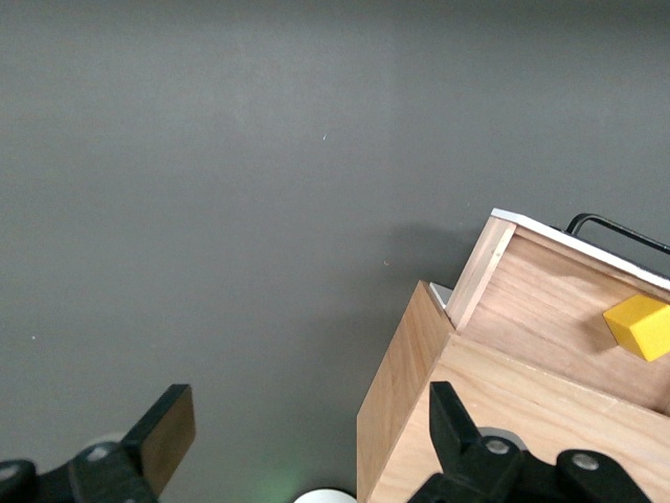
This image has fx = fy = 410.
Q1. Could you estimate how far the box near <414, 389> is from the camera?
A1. 17.9 in

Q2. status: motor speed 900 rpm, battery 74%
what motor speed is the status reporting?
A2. The motor speed is reported as 900 rpm.

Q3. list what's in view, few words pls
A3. wooden cabinet, open drawer, yellow block, black handle, gripper fingers, white round thing

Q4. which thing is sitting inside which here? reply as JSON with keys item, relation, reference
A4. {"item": "yellow block", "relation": "in", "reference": "open wooden drawer"}

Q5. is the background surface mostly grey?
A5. Yes, the background surface is mostly grey.

